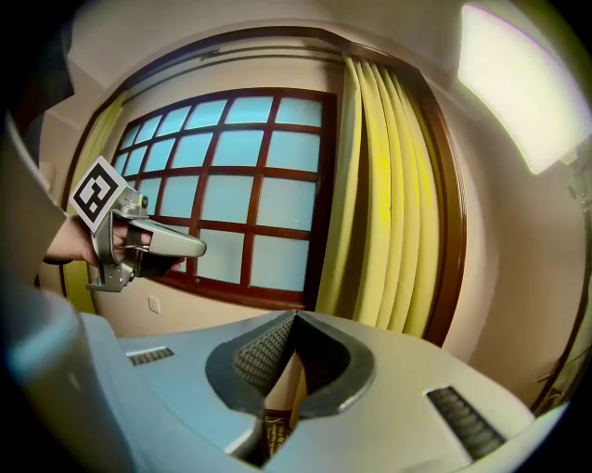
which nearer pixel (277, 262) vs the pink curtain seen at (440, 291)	not in this picture
